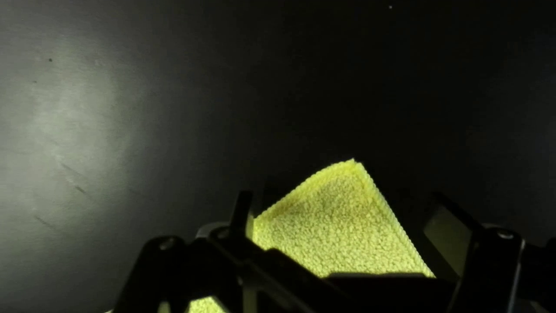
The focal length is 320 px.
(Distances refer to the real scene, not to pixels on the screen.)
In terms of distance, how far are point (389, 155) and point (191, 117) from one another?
0.352 ft

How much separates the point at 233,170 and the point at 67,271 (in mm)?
112

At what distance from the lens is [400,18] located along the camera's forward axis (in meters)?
0.161

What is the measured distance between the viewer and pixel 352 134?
16.9 centimetres

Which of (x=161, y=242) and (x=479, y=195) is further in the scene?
(x=479, y=195)

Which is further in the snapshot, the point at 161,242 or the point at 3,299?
the point at 3,299

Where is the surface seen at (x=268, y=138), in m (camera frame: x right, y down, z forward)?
(-0.006, -0.011, 0.170)

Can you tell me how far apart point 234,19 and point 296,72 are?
4.1 centimetres

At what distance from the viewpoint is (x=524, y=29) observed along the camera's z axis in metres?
0.161

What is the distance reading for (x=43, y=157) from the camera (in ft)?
0.565

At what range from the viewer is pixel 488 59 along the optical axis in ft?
0.535

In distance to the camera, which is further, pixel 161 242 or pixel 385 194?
pixel 385 194

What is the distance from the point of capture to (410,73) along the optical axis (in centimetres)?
16.4

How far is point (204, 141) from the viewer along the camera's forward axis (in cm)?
17.0

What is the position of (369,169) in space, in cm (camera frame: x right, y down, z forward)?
(4.8, 0.6, 17.2)

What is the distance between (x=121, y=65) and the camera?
16.5cm

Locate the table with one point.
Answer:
(82, 126)

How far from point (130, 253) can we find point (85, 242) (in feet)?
0.084
